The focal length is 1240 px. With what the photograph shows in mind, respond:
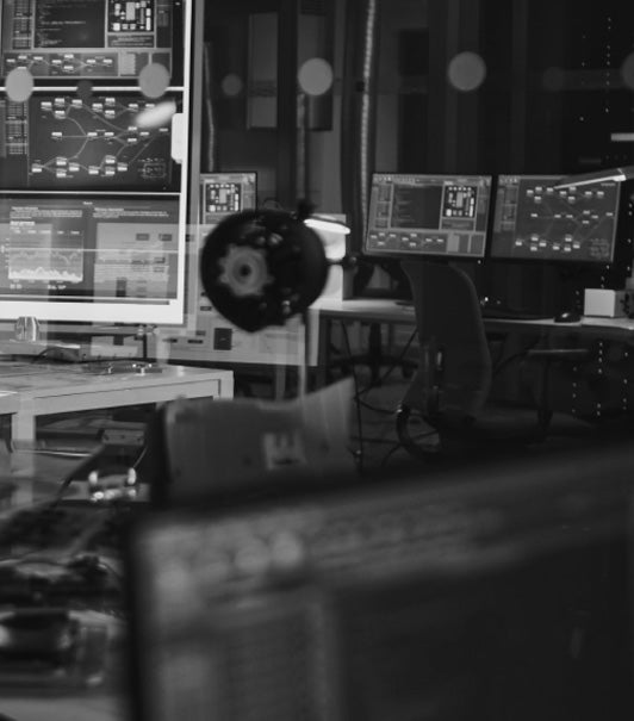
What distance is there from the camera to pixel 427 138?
5.72 meters

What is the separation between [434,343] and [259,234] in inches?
106

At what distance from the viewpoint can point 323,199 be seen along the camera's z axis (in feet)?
18.6

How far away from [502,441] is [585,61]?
2208mm

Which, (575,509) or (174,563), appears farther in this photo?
(575,509)

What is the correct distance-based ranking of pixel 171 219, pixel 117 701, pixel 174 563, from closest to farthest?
pixel 174 563
pixel 117 701
pixel 171 219

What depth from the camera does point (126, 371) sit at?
340cm

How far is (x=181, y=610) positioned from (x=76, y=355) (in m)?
3.30

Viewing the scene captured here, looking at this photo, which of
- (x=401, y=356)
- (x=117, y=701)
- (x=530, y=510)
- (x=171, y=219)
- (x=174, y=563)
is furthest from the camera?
(x=401, y=356)

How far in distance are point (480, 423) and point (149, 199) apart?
136cm

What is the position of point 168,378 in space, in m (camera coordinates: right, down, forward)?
(-0.39, 0.05, 3.29)

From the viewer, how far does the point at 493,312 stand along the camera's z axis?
462 cm

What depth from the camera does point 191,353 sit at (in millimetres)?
4254

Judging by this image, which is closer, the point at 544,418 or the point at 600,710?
the point at 600,710

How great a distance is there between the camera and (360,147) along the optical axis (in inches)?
225

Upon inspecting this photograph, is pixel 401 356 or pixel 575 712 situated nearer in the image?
pixel 575 712

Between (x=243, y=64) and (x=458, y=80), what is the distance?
3.28 feet

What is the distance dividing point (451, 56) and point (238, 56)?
990 millimetres

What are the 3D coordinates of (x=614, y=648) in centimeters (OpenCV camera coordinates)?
(12, 12, 52)

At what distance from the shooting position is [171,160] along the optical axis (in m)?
3.66

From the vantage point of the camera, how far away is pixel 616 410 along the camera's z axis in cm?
445

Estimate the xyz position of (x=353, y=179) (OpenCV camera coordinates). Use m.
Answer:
(0.17, -0.83, 5.65)

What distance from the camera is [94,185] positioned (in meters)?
3.71
